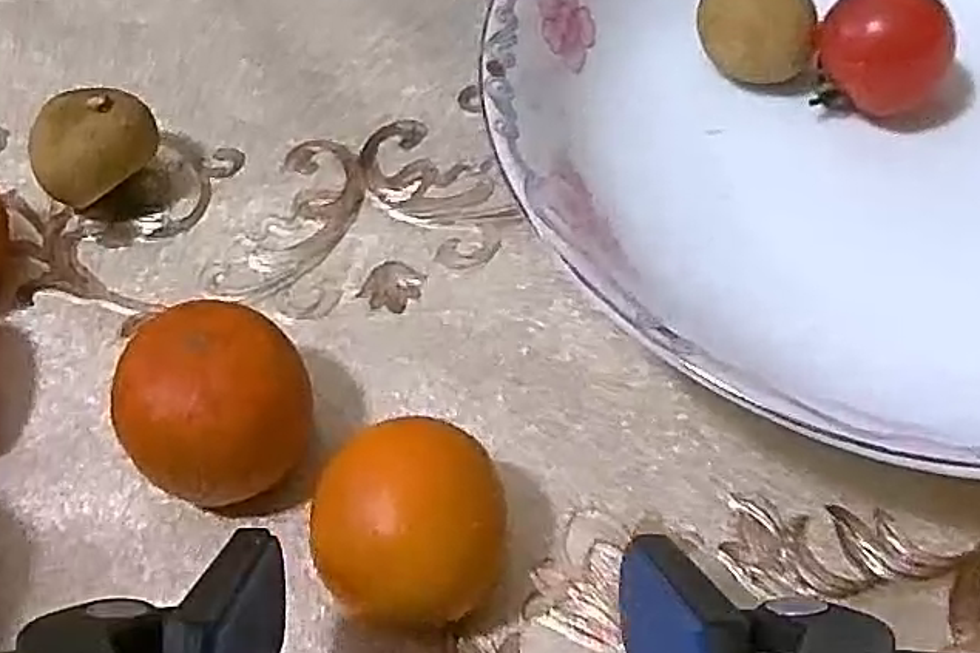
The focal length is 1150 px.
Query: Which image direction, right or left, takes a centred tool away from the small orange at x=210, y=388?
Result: right
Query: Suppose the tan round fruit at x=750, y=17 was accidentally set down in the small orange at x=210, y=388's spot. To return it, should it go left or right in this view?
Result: right
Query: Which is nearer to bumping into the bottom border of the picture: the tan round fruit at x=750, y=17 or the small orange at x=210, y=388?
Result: the small orange
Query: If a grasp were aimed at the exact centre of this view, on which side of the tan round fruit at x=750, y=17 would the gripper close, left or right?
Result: left
